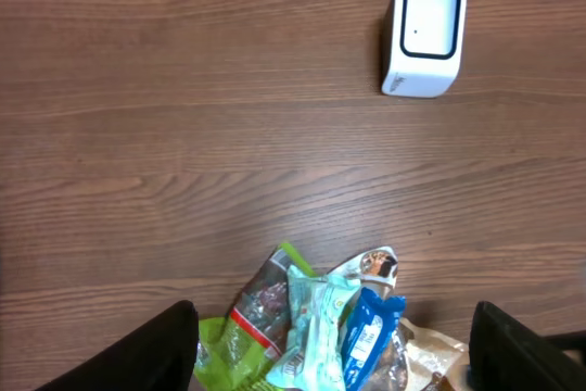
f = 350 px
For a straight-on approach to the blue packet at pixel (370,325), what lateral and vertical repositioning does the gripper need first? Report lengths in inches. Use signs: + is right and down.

1.6, 7.7

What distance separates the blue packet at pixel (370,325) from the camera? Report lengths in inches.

13.7

